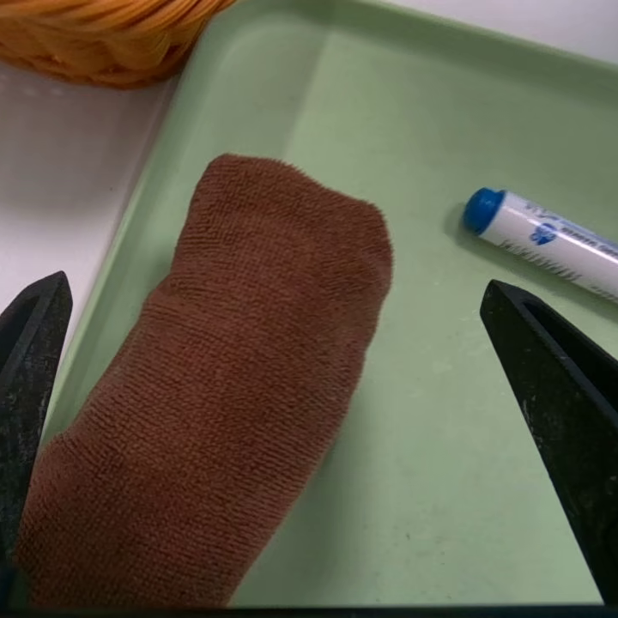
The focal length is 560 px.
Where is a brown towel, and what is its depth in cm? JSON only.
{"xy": [175, 470], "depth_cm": 11.5}
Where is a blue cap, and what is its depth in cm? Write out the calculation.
Position in the image: (484, 202)
Edge pixels: (469, 229), (492, 189)
Apparent size = √((492 - 469)² + (229 - 189)²) = 46 px
True size ≈ 1.4 cm
Distance from the camera = focal length × true size / apparent size = 560 × 1.4 / 46 = 17.0 cm
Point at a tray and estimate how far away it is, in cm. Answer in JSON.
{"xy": [420, 108], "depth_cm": 20.2}
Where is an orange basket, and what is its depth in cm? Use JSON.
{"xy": [95, 52], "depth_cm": 17.5}
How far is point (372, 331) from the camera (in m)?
0.144
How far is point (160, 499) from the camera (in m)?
0.114
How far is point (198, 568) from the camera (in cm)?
11.6
